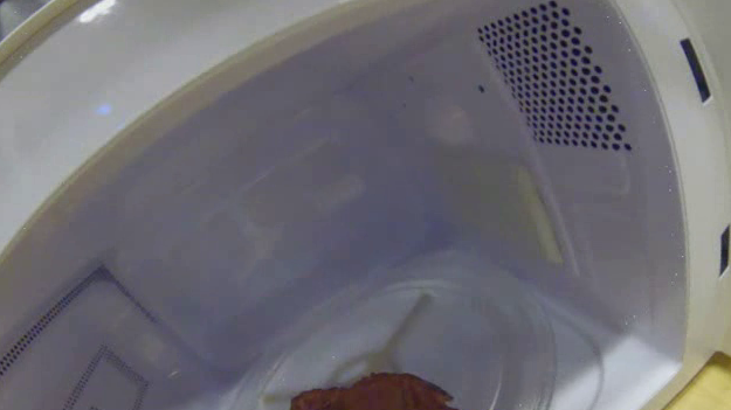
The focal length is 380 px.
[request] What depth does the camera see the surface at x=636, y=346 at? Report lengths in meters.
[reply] 0.135 meters
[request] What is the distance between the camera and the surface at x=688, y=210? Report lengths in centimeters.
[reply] 9.3 centimeters
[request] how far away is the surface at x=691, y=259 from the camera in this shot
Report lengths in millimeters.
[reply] 99 millimeters
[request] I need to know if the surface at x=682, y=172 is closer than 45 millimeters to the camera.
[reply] No
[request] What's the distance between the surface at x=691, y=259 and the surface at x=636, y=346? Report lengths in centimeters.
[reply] 6.8 centimeters
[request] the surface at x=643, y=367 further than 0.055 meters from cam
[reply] Yes
